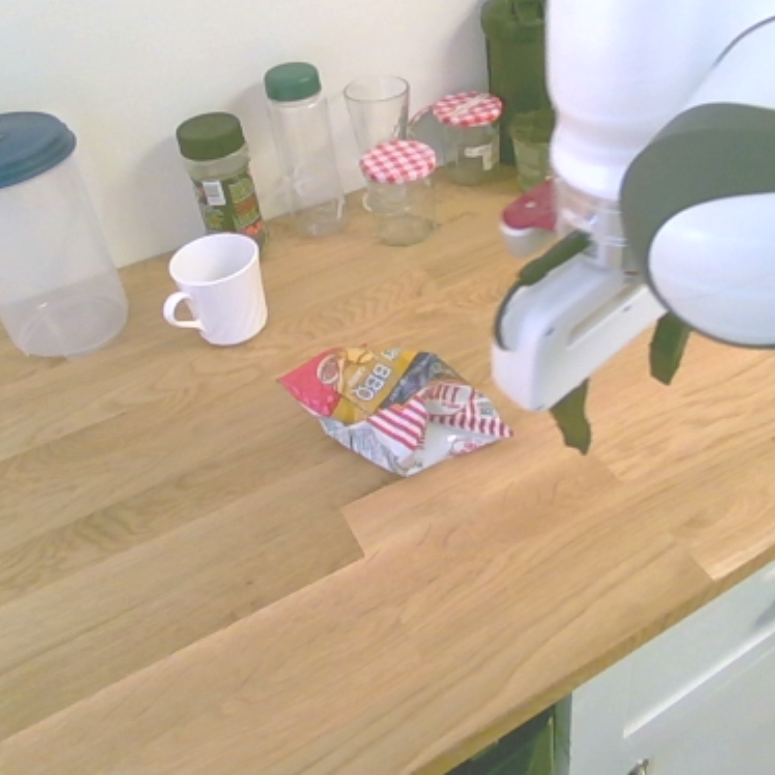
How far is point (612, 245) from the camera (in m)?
0.413
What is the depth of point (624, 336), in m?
0.479
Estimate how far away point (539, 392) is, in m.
0.446
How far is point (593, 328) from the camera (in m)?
0.451
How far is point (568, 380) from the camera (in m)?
0.460
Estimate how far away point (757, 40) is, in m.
0.313
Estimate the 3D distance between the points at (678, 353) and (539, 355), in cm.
17.2
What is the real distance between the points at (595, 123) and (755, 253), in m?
0.126
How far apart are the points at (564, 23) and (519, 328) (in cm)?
15.2
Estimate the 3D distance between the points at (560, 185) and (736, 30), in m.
0.112
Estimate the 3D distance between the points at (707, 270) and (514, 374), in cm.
17.6
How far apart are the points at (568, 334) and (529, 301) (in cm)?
3.6
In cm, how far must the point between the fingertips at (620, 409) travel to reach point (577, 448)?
5.0
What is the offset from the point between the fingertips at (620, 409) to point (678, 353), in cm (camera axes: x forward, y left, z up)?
-1.0, -3.7, 4.0
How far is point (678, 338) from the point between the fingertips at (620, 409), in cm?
6.5
